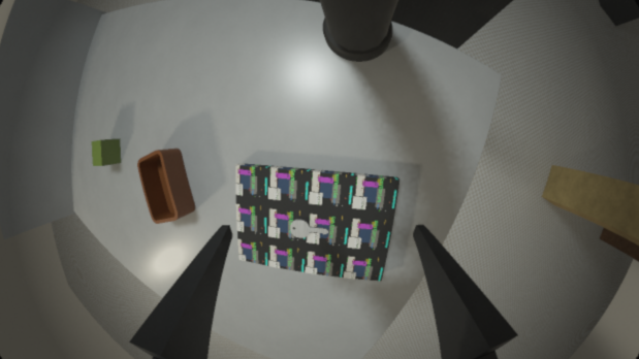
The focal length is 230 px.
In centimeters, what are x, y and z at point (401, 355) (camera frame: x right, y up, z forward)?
(59.2, -127.4, 121.7)

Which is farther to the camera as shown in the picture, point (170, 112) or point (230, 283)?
point (230, 283)

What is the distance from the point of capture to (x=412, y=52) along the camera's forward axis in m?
0.248

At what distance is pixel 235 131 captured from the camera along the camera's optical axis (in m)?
0.303

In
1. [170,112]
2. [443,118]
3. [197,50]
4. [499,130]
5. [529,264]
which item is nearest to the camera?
[443,118]

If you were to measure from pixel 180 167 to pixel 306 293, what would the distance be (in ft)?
0.938

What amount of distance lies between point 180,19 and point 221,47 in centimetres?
13.9

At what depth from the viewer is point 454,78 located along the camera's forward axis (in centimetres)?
24.4

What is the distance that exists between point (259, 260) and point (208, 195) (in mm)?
130

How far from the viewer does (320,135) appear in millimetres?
286

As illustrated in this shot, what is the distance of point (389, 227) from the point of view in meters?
0.275

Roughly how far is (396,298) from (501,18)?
152.3 cm

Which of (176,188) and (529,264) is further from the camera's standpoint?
(529,264)

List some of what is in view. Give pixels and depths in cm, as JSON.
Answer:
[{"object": "key", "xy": [305, 228], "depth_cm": 28.9}, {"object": "book", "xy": [322, 205], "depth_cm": 28.4}, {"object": "tray", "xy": [159, 187], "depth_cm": 33.2}, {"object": "block", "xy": [106, 152], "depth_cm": 31.5}]

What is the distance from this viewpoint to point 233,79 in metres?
0.290

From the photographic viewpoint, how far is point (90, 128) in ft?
1.206

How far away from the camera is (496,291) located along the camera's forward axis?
1.034 m

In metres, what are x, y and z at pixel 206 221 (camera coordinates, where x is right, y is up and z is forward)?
(-0.185, -0.069, 0.337)
